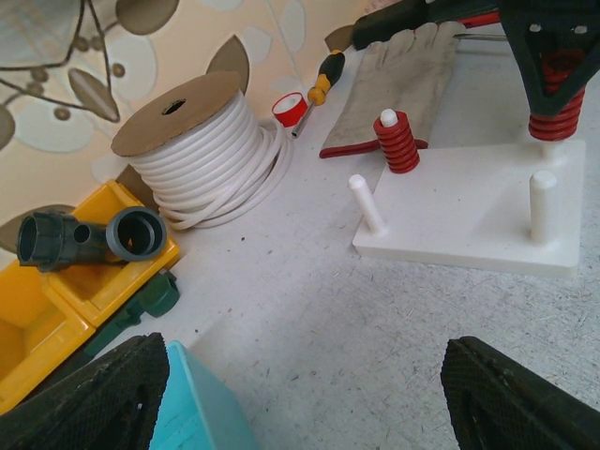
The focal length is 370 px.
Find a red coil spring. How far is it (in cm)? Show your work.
Location: (397, 140)
Opposite edges: (383, 148), (412, 138)
Apparent span = √((412 - 383)² + (148 - 138)²) = 31 px
Actual span ≈ 2.6 cm
Depth = focal length × actual span / apparent span = 370 × 2.6 / 31 = 31.0 cm
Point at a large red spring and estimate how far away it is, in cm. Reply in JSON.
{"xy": [559, 127], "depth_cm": 24.3}
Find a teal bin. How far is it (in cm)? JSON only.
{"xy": [180, 430], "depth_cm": 28.2}
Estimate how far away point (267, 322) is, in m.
0.321
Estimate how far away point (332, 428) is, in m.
0.240
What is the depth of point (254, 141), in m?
0.434
